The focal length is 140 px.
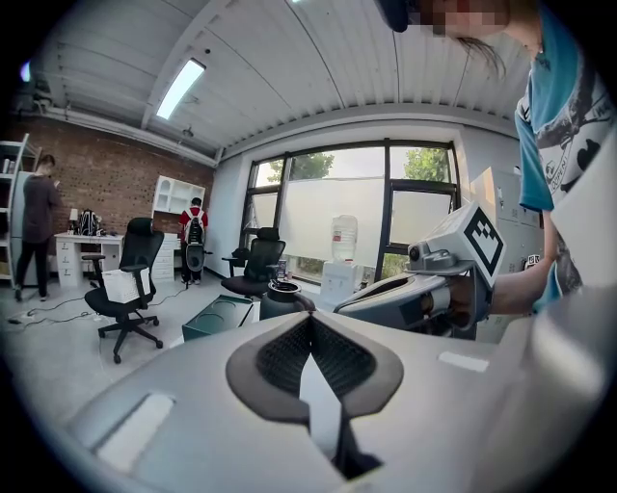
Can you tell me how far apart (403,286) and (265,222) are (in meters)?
2.685

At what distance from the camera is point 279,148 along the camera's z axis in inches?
89.39

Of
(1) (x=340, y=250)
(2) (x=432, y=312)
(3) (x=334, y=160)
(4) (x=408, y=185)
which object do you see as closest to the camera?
(2) (x=432, y=312)

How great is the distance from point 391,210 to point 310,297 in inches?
59.21

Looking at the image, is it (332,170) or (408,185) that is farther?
(332,170)

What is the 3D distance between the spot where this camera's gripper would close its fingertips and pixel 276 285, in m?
0.340

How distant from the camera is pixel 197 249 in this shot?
6.634 ft

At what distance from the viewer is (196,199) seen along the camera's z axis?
2.137 metres

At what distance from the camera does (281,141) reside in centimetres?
209.5

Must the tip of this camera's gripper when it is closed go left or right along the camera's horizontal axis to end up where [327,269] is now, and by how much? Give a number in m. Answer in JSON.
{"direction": "right", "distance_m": 0.146}

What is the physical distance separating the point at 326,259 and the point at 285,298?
173.4 cm

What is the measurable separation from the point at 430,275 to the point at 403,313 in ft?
0.166

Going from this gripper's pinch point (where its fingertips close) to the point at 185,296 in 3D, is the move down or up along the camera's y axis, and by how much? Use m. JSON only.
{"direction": "down", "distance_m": 0.719}

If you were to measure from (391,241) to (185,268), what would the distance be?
3.219m

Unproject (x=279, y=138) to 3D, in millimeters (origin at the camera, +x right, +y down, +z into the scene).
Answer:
(-537, -1738, 2090)

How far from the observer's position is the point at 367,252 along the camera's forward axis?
1797 mm

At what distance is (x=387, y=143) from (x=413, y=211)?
100.6 centimetres

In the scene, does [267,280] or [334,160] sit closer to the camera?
[267,280]

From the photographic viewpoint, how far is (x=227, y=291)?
214.9cm

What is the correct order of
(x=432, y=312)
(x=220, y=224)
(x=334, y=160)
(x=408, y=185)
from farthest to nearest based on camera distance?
1. (x=220, y=224)
2. (x=334, y=160)
3. (x=408, y=185)
4. (x=432, y=312)

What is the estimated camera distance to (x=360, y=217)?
6.080ft

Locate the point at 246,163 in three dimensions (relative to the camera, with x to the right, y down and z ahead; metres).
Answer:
(-1.313, -1.604, 2.586)

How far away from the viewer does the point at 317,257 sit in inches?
84.08

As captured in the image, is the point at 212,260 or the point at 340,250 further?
the point at 212,260

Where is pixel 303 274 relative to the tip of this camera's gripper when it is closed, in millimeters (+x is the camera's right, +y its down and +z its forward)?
(-138, 466, 2171)

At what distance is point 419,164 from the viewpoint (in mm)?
1522

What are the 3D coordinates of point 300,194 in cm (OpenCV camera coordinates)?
(-17.9, -78.6, 228.5)
